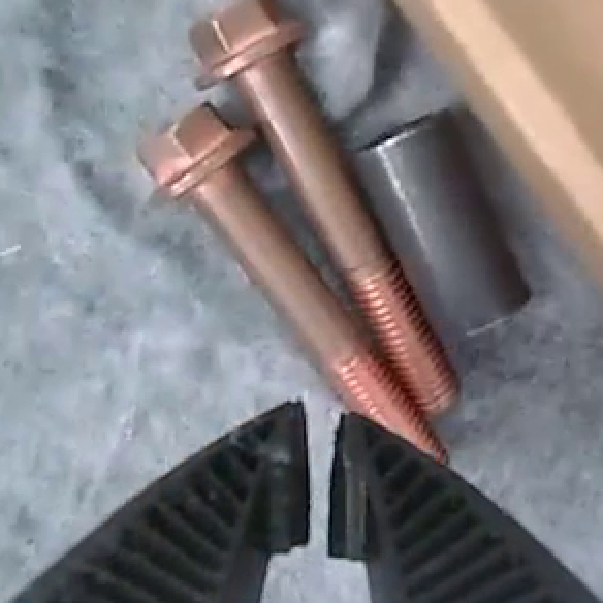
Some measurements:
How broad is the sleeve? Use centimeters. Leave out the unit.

1.8

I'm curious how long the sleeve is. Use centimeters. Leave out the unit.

3.6

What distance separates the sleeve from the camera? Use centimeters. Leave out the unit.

15.2

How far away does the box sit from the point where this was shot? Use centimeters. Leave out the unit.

12.1

